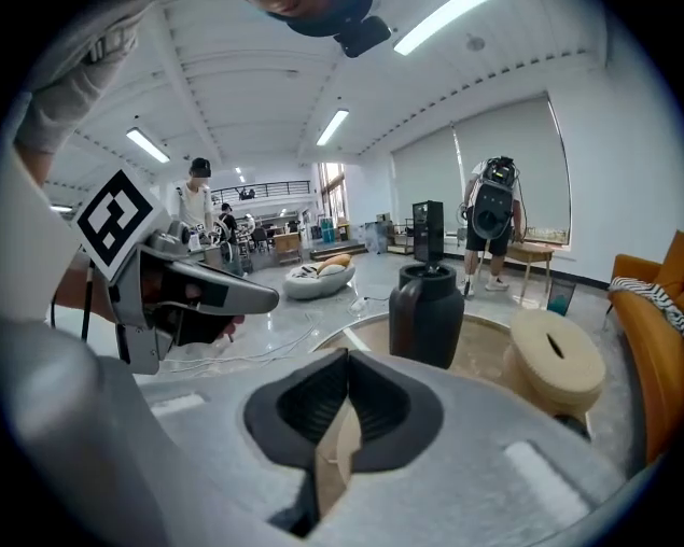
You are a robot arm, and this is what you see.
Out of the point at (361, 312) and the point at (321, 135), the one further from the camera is the point at (321, 135).
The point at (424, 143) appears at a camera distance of 2.6 meters.
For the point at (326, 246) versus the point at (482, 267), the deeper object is the point at (326, 246).
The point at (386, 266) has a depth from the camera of 2.8 meters.
